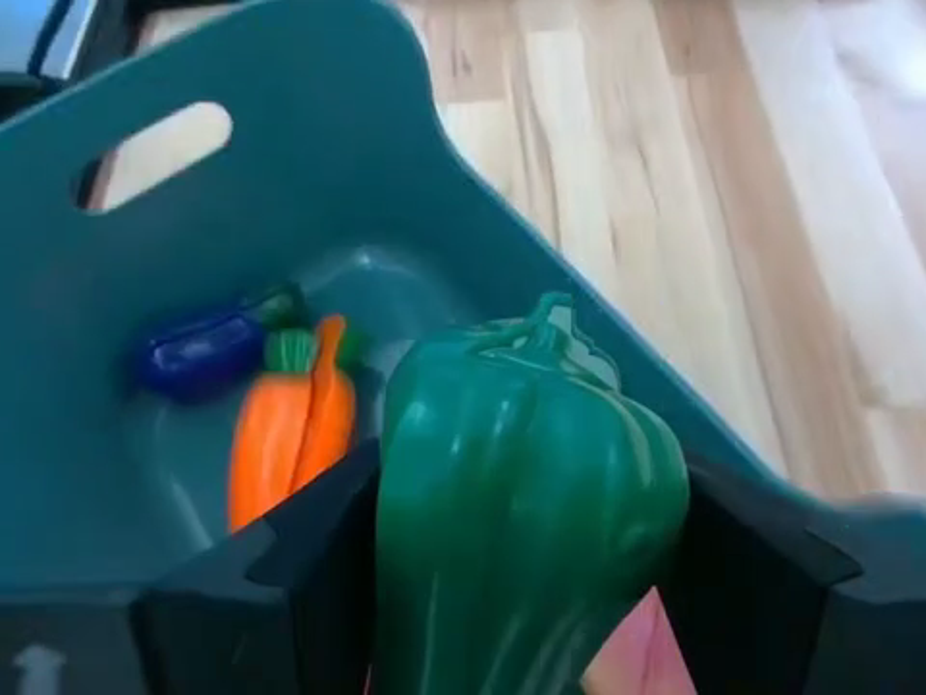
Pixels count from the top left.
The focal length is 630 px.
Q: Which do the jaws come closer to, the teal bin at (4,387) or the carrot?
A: The carrot.
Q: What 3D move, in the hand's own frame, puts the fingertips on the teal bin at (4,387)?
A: 15.8 centimeters to the left / 2.4 centimeters down / 9.0 centimeters forward.
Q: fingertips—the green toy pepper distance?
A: 3.8 centimeters.
